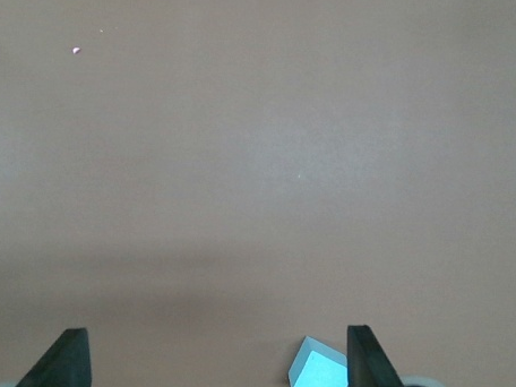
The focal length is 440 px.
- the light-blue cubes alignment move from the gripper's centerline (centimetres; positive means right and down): [+10.4, +23.8]
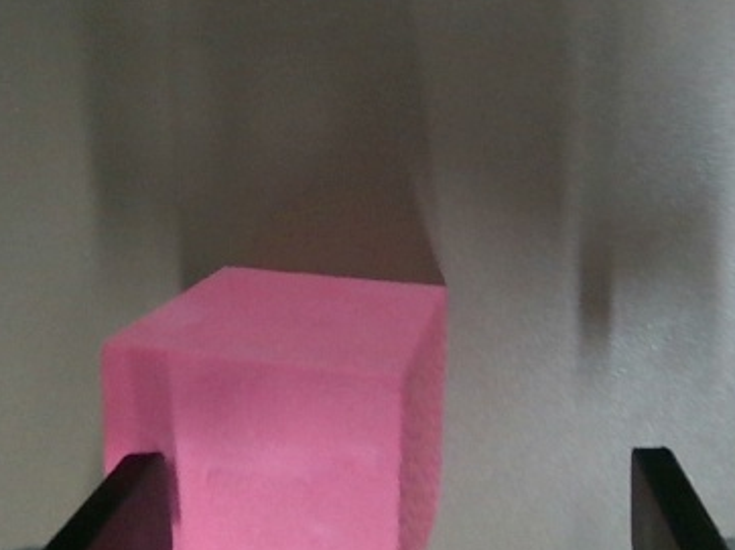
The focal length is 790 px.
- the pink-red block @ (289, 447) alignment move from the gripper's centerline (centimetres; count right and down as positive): [-2.0, -1.2]
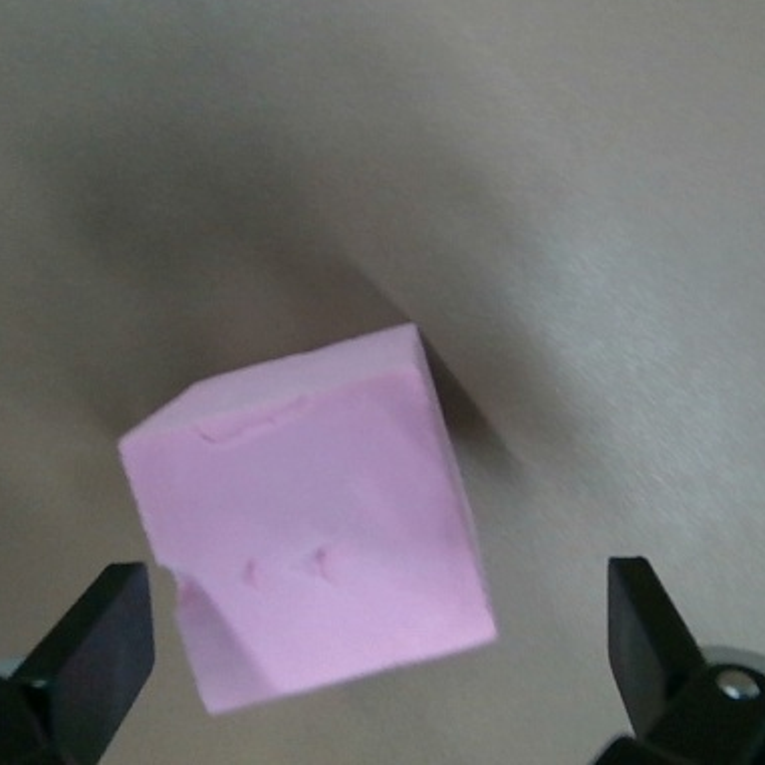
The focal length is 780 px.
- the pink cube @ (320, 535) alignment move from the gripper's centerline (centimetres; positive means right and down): [-1.1, -1.5]
